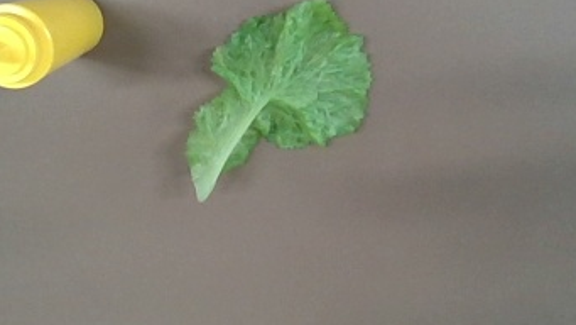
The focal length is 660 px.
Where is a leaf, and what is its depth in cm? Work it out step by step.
Pixel: (293, 66)
Edge pixels: (194, 124), (361, 47)
Size in pixels = sqrt((361 - 194)^2 + (124 - 47)^2) = 184 px
True size ≈ 14.1 cm
Depth = focal length * true size / size in pixels = 660 * 14.1 / 184 = 50.6 cm
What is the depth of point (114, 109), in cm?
51.9
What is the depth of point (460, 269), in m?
0.56
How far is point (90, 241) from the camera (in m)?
0.55
